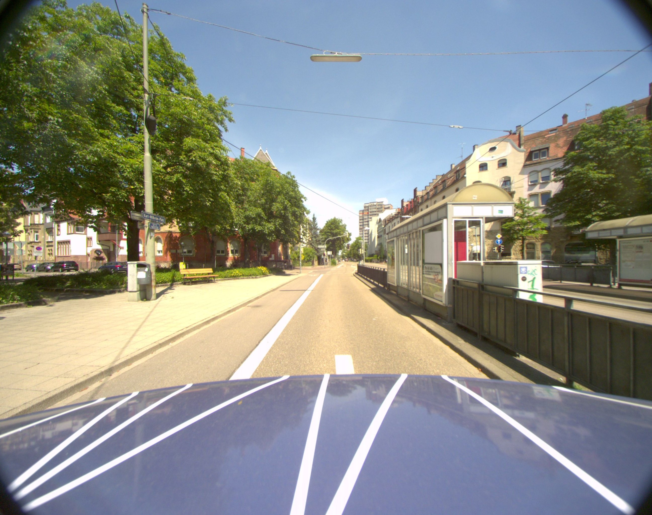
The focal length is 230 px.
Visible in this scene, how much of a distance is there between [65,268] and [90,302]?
39.2 m

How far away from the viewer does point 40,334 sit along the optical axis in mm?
4762

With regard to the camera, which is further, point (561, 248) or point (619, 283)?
point (561, 248)

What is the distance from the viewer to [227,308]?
25.0ft

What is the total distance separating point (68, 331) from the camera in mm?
5013

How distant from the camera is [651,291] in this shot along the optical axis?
342 inches

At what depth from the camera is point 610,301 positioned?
27.2 ft

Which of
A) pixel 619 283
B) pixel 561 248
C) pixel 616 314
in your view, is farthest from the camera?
pixel 561 248

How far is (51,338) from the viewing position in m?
4.58

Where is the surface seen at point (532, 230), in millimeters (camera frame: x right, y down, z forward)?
(26582, -3800, 29662)

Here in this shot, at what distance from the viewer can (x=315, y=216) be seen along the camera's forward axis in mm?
57441

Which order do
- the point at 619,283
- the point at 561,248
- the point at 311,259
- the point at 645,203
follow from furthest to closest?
the point at 311,259, the point at 561,248, the point at 645,203, the point at 619,283

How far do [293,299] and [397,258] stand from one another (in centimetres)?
453

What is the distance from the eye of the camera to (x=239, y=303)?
27.7 ft

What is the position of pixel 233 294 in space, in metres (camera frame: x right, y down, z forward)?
(-4.36, 1.57, 10.65)

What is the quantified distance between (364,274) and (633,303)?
12.6m

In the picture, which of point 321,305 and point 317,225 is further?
point 317,225

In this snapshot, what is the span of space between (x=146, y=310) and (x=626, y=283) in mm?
17983

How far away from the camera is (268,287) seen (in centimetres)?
1307

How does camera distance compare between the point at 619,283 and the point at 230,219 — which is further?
the point at 230,219

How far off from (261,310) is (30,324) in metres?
5.32

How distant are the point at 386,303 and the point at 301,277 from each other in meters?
14.6

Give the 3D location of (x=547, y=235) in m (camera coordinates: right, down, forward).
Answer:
(30.99, -3.44, 32.26)
